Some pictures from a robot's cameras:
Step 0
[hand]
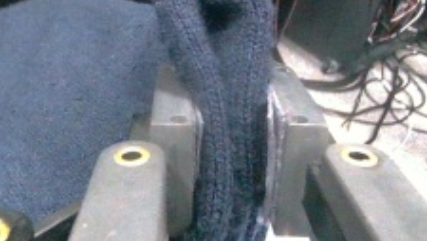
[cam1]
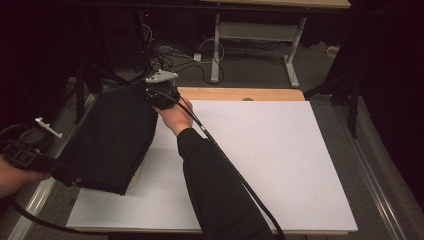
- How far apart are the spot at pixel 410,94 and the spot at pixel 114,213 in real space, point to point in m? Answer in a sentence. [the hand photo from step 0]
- A string stretched from the spot at pixel 410,94 to the spot at pixel 114,213 would measure 1.7 meters.
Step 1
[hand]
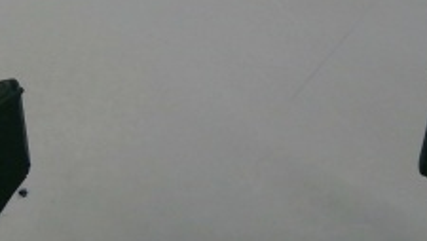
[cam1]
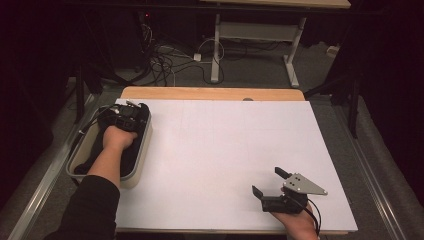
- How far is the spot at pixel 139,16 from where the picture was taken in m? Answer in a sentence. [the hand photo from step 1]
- Looking through the camera, the spot at pixel 139,16 is about 0.3 meters away.
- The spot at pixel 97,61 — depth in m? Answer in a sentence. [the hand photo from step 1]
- The depth of the spot at pixel 97,61 is 0.2 meters.
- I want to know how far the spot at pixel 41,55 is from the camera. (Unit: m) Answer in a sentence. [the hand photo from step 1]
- The spot at pixel 41,55 has a depth from the camera of 0.2 meters.
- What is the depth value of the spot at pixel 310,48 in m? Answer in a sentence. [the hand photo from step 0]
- Seen from the camera, the spot at pixel 310,48 lies at a depth of 1.6 meters.
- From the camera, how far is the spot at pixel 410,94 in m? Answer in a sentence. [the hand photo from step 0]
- Along the camera's viewing axis, the spot at pixel 410,94 is 1.6 meters out.
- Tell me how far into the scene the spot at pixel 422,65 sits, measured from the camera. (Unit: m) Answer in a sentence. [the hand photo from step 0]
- Relative to the camera, the spot at pixel 422,65 sits at a depth of 1.7 meters.
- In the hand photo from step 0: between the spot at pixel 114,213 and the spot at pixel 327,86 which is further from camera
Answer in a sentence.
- Of the pair the spot at pixel 114,213 and the spot at pixel 327,86, the one farther out is the spot at pixel 327,86.
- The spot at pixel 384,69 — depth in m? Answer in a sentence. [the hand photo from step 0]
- From the look of it, the spot at pixel 384,69 is 1.7 meters from the camera.
